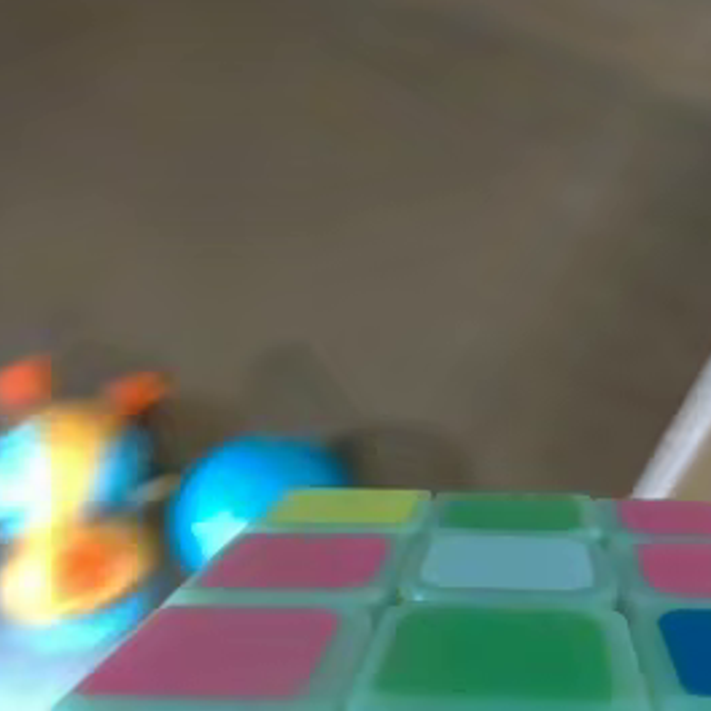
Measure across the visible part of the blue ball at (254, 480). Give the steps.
Real size: about 6.2 cm
Opposite edges: (170, 528), (320, 444)
Size in pixels = sqrt((320 - 170)^2 + (528 - 444)^2) = 172 px
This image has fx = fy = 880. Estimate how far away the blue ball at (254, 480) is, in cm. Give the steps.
Depth = focal length * real size / size in pixels = 880 * 6.2 / 172 = 31.7 cm
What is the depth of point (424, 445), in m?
0.350
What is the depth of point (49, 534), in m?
0.339
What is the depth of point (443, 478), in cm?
34.5
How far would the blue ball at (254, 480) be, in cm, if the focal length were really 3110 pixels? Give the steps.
Depth = focal length * real size / size in pixels = 3110 * 6.2 / 172 = 112.1 cm
